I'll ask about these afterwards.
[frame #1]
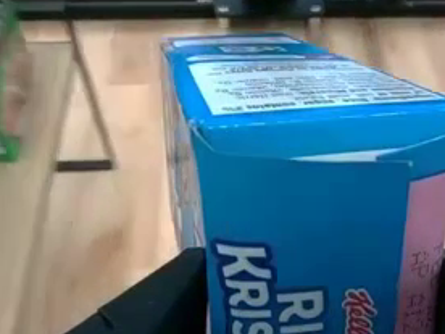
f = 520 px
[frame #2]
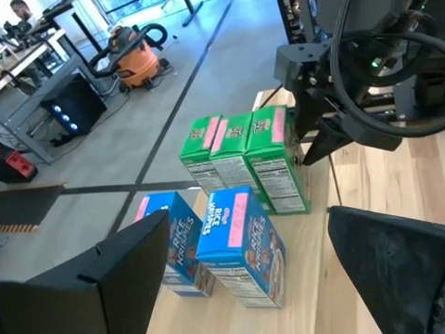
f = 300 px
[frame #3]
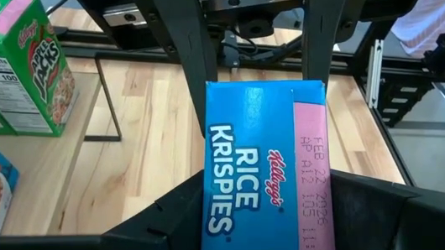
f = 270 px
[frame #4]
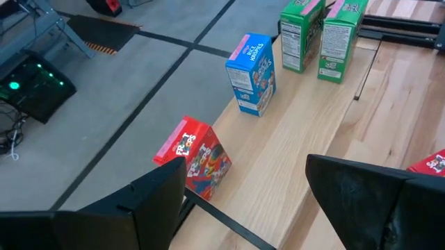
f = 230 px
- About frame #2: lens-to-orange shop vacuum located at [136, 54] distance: 311.9 centimetres.
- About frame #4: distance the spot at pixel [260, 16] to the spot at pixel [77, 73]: 206.3 centimetres.
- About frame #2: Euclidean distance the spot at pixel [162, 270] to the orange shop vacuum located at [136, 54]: 337.1 centimetres.
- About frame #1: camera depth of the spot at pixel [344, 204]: 7.6 centimetres.
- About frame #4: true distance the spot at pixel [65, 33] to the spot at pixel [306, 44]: 277.9 centimetres.
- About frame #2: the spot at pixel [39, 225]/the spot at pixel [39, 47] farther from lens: The spot at pixel [39, 47].
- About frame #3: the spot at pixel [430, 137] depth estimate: 180.5 centimetres.
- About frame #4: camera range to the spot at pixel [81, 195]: 163.7 centimetres.
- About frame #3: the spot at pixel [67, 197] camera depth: 41.3 centimetres.
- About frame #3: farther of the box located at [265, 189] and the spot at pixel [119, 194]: The spot at pixel [119, 194].
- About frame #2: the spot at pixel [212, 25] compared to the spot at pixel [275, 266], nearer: The spot at pixel [275, 266].
